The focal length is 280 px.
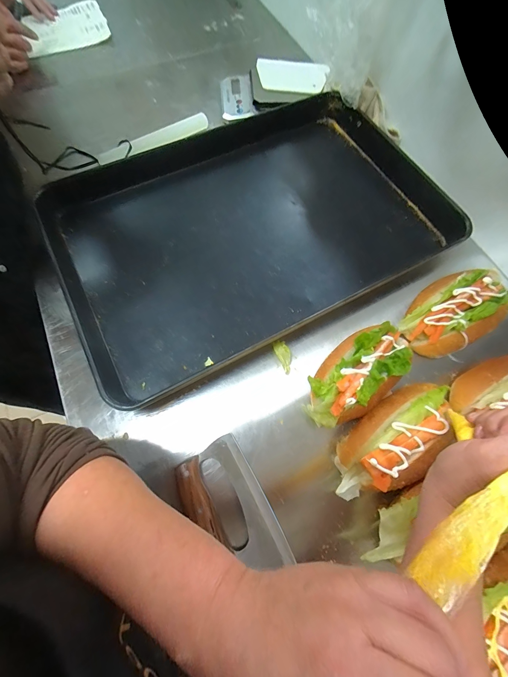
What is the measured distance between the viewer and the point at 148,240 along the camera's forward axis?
0.473 metres

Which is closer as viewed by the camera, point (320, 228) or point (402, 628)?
point (402, 628)

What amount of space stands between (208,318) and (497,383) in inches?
15.10

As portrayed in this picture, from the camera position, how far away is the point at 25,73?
62.8cm

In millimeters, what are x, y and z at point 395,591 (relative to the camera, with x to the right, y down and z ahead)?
(72, 129, 145)

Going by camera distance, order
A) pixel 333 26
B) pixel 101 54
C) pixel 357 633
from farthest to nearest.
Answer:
pixel 101 54, pixel 333 26, pixel 357 633

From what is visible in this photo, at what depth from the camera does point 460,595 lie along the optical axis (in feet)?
0.506

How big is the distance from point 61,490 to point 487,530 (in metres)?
0.276

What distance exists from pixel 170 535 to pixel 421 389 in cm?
31.4

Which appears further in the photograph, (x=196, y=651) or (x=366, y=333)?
(x=366, y=333)

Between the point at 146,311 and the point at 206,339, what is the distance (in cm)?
10.4

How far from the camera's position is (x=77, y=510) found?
0.643 ft

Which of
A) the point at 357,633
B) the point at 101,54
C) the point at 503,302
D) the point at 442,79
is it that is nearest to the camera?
the point at 357,633

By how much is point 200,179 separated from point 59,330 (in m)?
0.357

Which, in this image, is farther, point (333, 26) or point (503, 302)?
point (333, 26)

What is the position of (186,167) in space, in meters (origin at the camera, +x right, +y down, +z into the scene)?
(-0.125, -0.316, 0.527)

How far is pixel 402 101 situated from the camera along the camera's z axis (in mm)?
514

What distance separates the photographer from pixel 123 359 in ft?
1.315

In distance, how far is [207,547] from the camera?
0.631 feet

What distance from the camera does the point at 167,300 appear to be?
44.0 centimetres

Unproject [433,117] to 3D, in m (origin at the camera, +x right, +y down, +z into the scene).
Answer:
(0.311, -0.381, 0.492)

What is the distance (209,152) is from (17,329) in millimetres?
452

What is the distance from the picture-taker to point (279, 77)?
616 mm
